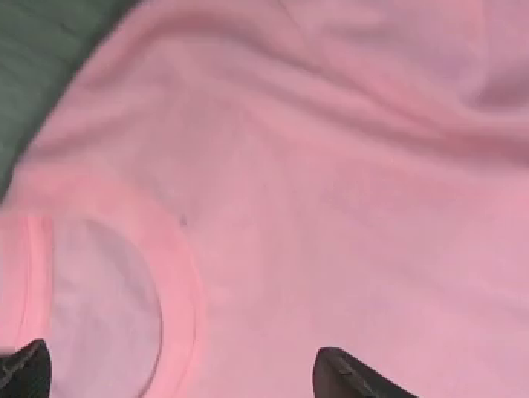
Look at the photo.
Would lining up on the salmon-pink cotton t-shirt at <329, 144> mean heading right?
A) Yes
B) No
A
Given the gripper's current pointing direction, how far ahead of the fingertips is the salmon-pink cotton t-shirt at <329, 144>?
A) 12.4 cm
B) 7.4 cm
A
